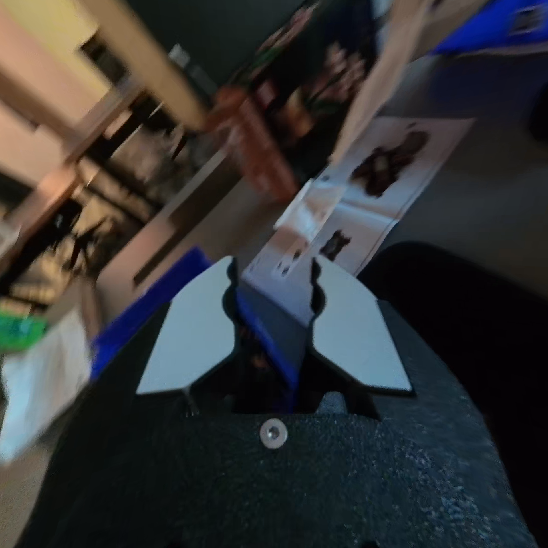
<question>I'd like to know the distance between the spot at pixel x=504, y=76 and the red-brown box at pixel x=255, y=142.</question>
<answer>Approx. 39.1 centimeters.</answer>
<question>Judge whether the red-brown box at pixel x=255, y=142 lies more than 20 centimeters away from the camera.</question>
<answer>Yes.</answer>
<question>The spot at pixel x=313, y=160 — depth?</question>
<answer>Approx. 41.4 centimeters.</answer>
<question>How much farther than the spot at pixel x=535, y=430 is the spot at pixel x=515, y=278 from the camera?</question>
<answer>Approx. 5.2 centimeters.</answer>
<question>How far is the spot at pixel x=527, y=80 from me, looking through this camera?</question>
<answer>Approx. 32.9 centimeters.</answer>
